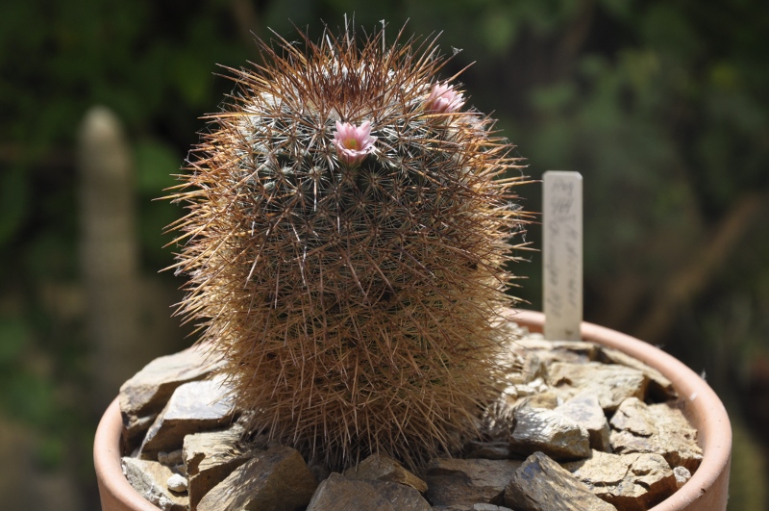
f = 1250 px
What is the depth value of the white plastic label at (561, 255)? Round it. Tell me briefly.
0.40 meters or so.

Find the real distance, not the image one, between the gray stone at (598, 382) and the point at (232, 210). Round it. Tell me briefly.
Looks like 0.13 meters.

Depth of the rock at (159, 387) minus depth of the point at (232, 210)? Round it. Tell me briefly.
Looks like 0.05 meters.

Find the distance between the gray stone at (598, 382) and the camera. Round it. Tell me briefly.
0.37 meters, roughly.

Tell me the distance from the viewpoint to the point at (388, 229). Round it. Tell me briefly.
Approximately 0.31 meters.

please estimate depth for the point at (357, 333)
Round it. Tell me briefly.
Estimated at 0.31 meters.

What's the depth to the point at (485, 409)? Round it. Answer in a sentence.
The camera is 0.35 meters from the point at (485, 409).

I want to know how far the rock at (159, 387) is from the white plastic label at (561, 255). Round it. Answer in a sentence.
My estimate is 0.13 meters.

